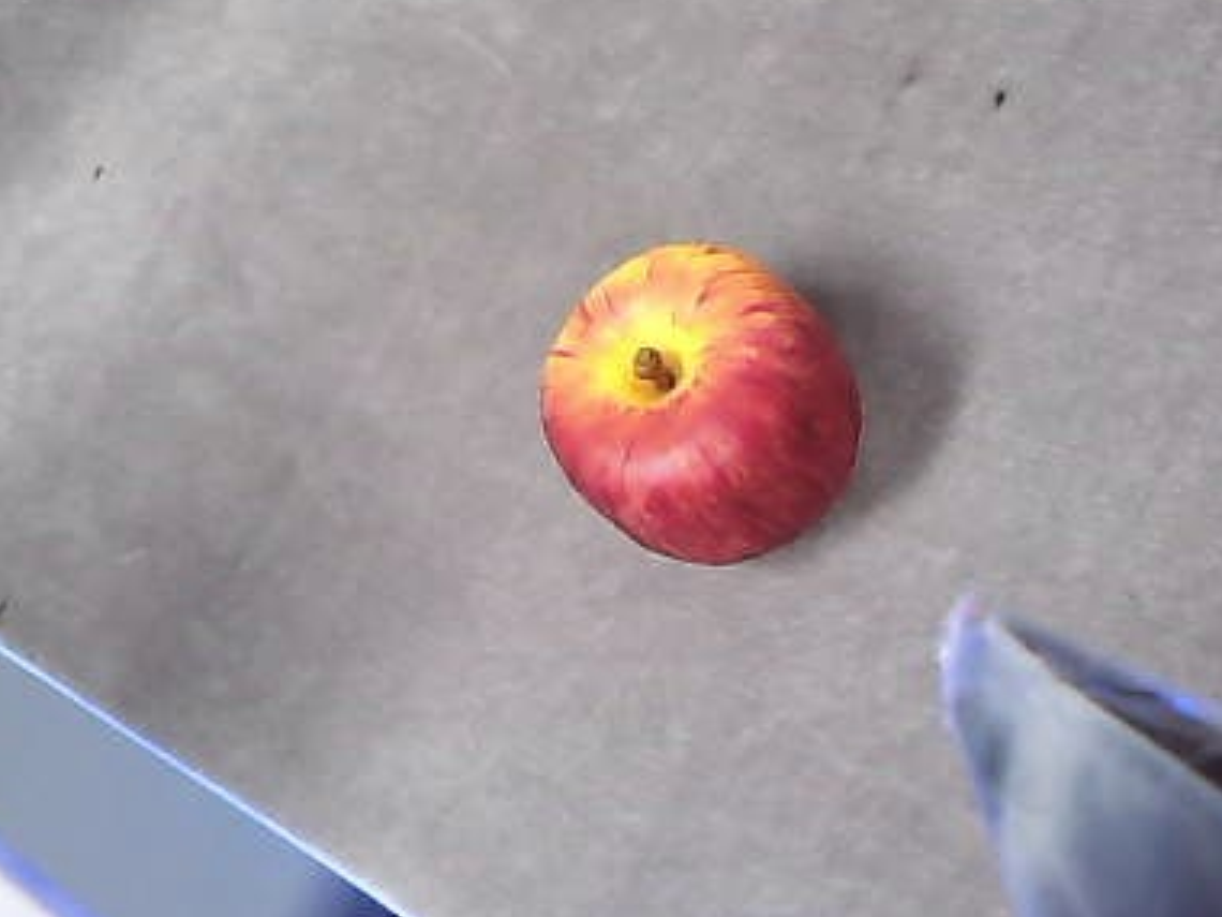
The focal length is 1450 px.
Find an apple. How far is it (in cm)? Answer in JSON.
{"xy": [702, 400], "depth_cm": 31.6}
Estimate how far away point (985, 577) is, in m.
0.340
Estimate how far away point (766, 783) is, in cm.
34.2
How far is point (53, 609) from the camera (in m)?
0.450
